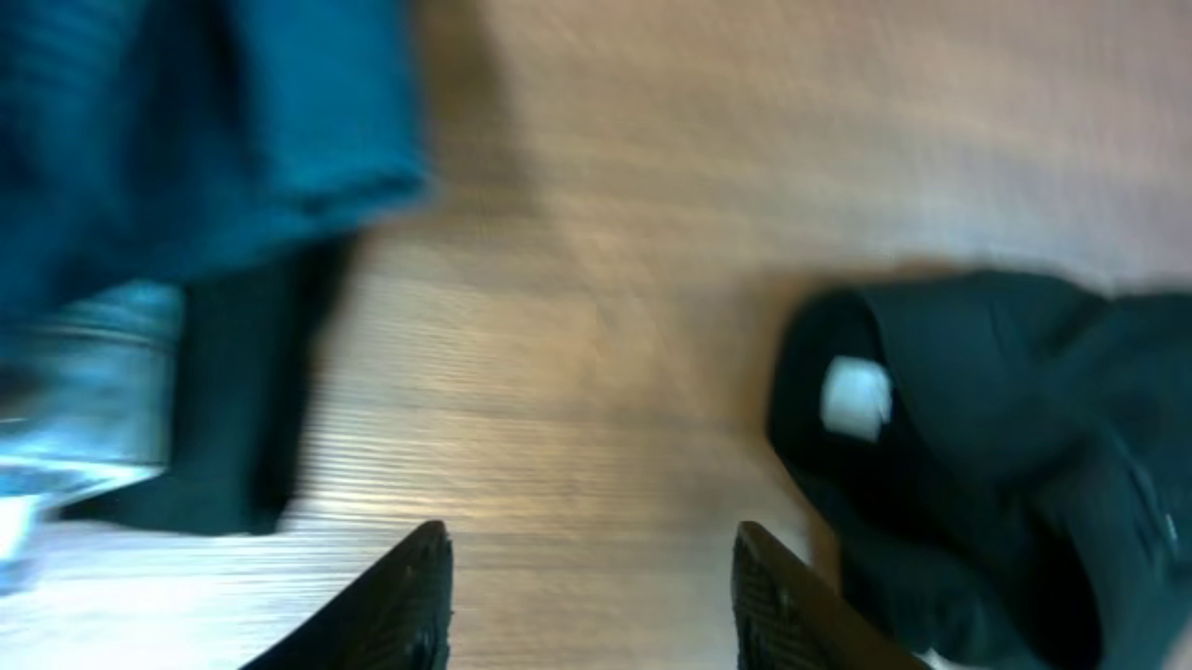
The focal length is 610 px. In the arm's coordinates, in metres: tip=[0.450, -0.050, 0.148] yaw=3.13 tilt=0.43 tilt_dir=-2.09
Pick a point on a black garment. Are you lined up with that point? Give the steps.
Black garment: at (1008, 510)
Spot straight below the gripper: (511, 385)
Offset right in the image ≈ 0.201 m
Offset up in the image ≈ -0.050 m
Image right, in the arm's axes = (cos(yaw), sin(yaw)) = (cos(3.13), sin(3.13)) = (-1.000, 0.012)
Image up, in the arm's axes = (-sin(yaw), cos(yaw)) = (-0.012, -1.000)
Move = offset right * image right + offset up * image up = 0.201 * (-1.000, 0.012) + (-0.050) * (-0.012, -1.000) = (-0.200, 0.052) m
Target = tip + move = (0.450, -0.050) + (-0.200, 0.052) = (0.250, 0.002) m
Length of the move = sqrt((-0.200)^2 + 0.052^2) = 0.207 m
Lined up (within 0.02 m)? 0.207 >= 0.02, so no
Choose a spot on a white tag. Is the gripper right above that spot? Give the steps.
White tag: at (853, 401)
Spot straight below the gripper: (511, 385)
Offset right in the image ≈ 0.152 m
Offset up in the image ≈ -0.008 m
Image right, in the arm's axes = (cos(yaw), sin(yaw)) = (cos(3.13), sin(3.13)) = (-1.000, 0.012)
Image up, in the arm's axes = (-sin(yaw), cos(yaw)) = (-0.012, -1.000)
Move = offset right * image right + offset up * image up = 0.152 * (-1.000, 0.012) + (-0.008) * (-0.012, -1.000) = (-0.152, 0.010) m
Target = tip + move = (0.450, -0.050) + (-0.152, 0.010) = (0.298, -0.040) m
Length of the move = sqrt((-0.152)^2 + 0.010^2) = 0.152 m
Lined up (within 0.02 m)? 0.152 >= 0.02, so no
